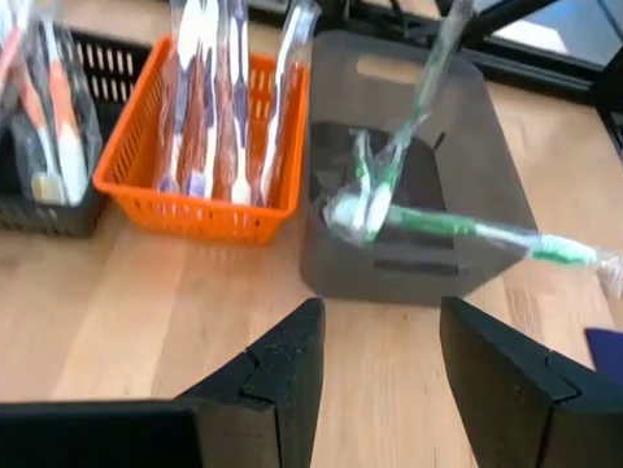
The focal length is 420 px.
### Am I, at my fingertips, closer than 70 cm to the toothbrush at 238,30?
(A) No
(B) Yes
B

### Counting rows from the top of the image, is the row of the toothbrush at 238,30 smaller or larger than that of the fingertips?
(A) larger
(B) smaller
B

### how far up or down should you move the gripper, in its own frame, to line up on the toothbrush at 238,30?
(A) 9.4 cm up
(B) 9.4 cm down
A

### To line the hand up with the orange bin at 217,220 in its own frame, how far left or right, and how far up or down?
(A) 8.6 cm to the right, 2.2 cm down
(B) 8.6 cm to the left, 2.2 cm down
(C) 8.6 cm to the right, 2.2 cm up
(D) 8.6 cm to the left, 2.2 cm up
B

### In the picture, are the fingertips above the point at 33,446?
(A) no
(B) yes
B

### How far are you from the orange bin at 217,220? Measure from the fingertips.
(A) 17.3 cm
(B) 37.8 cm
A

